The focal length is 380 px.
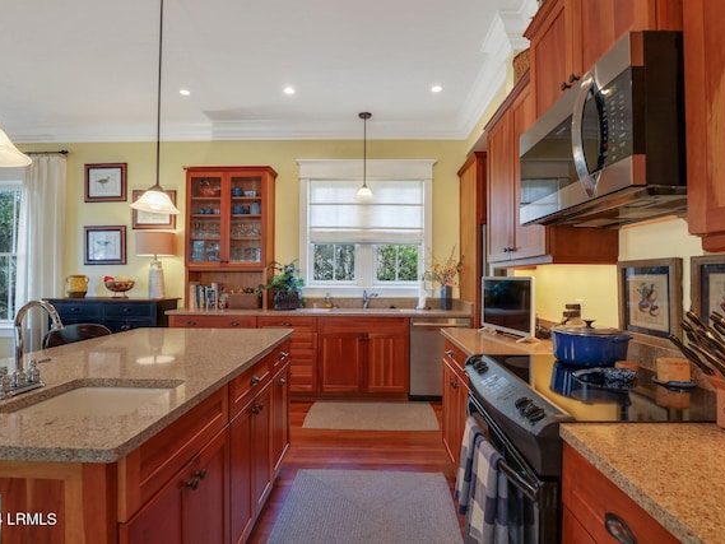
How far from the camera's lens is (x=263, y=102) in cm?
391

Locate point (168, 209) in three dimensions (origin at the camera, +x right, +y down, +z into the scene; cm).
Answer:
(-132, -43, 259)

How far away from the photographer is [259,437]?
1.84m

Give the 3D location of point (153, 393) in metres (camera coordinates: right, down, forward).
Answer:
(-0.75, 0.44, 1.37)

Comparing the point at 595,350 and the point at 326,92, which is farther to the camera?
the point at 326,92

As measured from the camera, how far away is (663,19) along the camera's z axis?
3.49 ft

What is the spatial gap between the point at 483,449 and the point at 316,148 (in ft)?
12.6

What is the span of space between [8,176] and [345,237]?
4.06 metres

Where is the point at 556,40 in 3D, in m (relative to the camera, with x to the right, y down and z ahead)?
(0.84, -1.00, 1.64)

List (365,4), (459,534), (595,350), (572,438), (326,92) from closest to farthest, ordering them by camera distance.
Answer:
(572,438) < (595,350) < (459,534) < (365,4) < (326,92)

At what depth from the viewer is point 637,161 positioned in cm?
103

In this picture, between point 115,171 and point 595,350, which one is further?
point 115,171

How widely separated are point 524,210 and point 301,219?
9.91 ft

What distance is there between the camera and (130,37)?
289 centimetres

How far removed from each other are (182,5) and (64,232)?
10.8ft

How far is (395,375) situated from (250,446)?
2.20 m

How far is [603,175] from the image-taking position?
1143mm

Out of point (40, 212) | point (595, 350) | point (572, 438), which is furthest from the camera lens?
point (40, 212)

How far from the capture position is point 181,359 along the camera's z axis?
1.68m

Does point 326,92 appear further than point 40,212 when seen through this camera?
No

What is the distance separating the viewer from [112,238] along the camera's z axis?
452cm

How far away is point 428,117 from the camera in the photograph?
13.8 feet

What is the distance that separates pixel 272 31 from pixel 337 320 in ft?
8.18
